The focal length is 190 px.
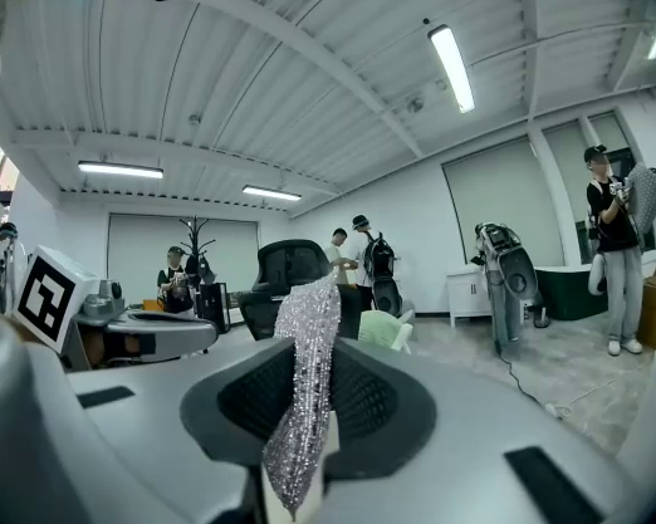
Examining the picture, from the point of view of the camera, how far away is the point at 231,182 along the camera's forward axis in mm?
3161

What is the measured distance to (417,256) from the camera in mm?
3093

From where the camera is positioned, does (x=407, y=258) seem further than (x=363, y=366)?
Yes

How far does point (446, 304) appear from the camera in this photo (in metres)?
2.795

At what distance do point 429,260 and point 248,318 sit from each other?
300.5 centimetres

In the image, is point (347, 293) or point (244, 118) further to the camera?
point (244, 118)

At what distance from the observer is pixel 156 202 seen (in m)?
2.903

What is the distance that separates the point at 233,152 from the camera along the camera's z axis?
7.484 feet

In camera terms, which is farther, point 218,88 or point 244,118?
point 244,118

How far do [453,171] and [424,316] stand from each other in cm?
245.4

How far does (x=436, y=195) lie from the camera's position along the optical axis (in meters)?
2.840

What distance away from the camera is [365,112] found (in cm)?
191.2

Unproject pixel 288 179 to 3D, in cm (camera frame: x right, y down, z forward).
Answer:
(-68.3, -144.2, 306.1)

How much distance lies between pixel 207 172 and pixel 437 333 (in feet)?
14.031

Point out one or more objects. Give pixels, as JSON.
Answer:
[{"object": "scrubber", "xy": [303, 395]}]

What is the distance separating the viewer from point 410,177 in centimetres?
309.6

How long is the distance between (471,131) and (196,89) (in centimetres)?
358.2

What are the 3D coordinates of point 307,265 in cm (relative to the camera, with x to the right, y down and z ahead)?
(-7.6, 1.4, 69.5)
